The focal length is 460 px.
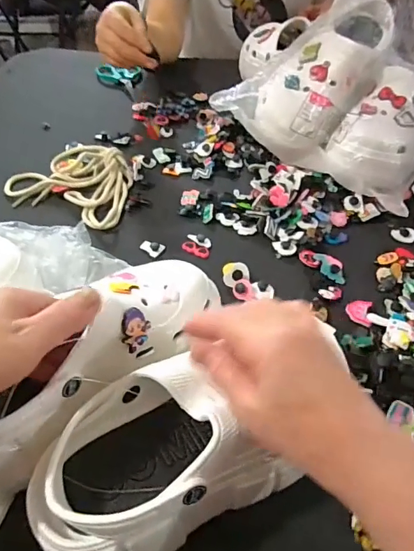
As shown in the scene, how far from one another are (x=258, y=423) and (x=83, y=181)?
1.555ft

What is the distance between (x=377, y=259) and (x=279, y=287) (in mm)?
128

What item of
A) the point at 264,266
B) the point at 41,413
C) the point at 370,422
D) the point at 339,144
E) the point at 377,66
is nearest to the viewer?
the point at 370,422

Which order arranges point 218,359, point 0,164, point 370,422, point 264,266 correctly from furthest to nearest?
point 0,164 → point 264,266 → point 218,359 → point 370,422

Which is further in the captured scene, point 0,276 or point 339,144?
point 339,144

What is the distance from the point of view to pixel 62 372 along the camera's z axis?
308 mm

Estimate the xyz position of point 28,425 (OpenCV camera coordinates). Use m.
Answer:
(-0.117, 0.099, 0.299)

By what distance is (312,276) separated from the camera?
0.51 m

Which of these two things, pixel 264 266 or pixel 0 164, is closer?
pixel 264 266

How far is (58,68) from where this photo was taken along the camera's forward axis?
3.030 feet

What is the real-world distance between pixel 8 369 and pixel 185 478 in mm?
121

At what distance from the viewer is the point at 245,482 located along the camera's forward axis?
0.30m

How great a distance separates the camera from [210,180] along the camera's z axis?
63.8cm

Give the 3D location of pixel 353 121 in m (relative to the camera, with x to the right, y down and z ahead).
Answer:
(0.183, -0.193, 0.569)

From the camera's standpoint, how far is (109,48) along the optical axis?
2.053 feet

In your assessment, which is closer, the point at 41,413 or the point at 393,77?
the point at 41,413

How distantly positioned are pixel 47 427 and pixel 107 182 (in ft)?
1.24

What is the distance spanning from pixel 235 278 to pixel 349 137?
23.8cm

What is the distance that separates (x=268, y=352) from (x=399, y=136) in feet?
1.43

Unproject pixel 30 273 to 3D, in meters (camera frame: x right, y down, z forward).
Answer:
(-0.165, -0.002, 0.429)

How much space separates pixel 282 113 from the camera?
59.7 centimetres

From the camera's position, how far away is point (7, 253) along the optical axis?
421 millimetres

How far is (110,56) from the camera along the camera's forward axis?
2.097 feet
